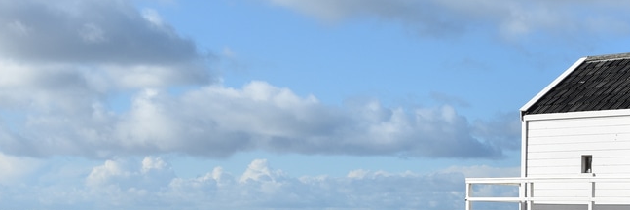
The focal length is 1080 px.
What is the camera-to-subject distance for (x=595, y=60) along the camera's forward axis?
1988cm

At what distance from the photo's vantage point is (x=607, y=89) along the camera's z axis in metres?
18.3

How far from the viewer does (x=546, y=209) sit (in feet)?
60.2

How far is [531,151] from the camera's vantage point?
1853 centimetres

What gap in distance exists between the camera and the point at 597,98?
1810cm

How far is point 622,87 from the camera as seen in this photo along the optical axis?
1811 centimetres

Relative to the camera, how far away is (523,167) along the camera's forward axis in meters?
18.7

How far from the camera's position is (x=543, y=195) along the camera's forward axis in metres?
18.2
